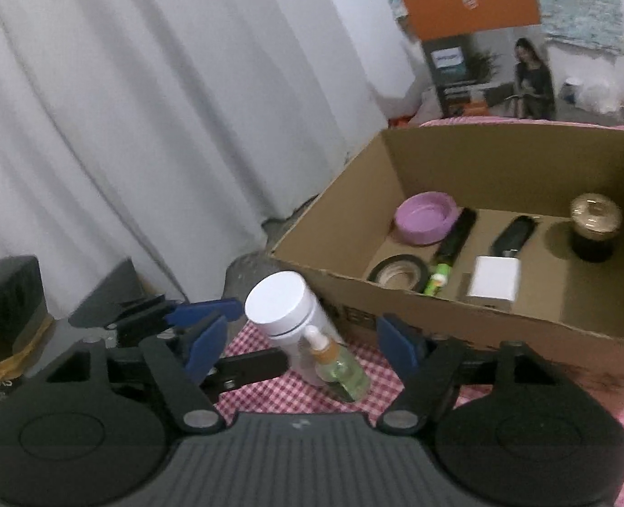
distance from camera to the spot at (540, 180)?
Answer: The spot at (540, 180) sits about 11.7 inches away.
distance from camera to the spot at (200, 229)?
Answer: The spot at (200, 229) sits about 47.8 inches away.
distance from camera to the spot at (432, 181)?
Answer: The spot at (432, 181) sits about 15.6 inches away.
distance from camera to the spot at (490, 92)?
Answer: The spot at (490, 92) sits about 37.9 inches away.
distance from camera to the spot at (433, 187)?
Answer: The spot at (433, 187) sits about 15.8 inches away.
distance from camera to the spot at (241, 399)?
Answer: The spot at (241, 399) sits about 13.1 inches away.
